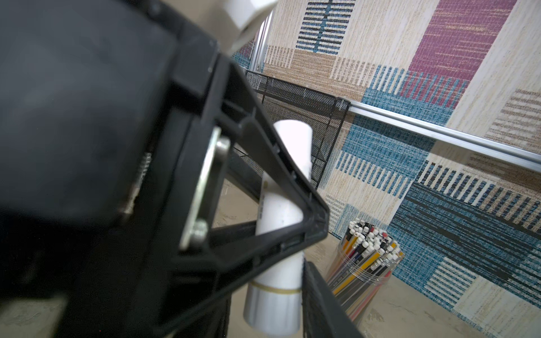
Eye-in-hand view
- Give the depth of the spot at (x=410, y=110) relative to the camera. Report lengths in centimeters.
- Approximately 51.9 cm.
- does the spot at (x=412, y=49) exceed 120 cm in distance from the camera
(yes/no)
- No.
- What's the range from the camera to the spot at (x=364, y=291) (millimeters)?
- I'd say 285 mm.
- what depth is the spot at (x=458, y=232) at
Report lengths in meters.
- The camera is 0.493 m from the spot at (x=458, y=232).
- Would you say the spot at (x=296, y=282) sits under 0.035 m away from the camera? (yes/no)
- No.
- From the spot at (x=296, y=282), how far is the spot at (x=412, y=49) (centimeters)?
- That's roughly 65.1 cm.
